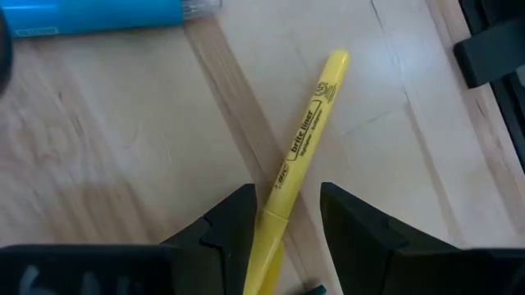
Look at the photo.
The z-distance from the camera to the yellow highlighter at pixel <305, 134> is 0.100 m.
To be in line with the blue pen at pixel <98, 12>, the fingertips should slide 0.064 m to the left.
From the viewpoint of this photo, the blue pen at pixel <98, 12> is 0.085 m away.
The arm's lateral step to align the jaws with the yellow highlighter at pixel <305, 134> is 0.005 m to the right.
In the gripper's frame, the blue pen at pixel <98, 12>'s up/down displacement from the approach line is 0.068 m up.
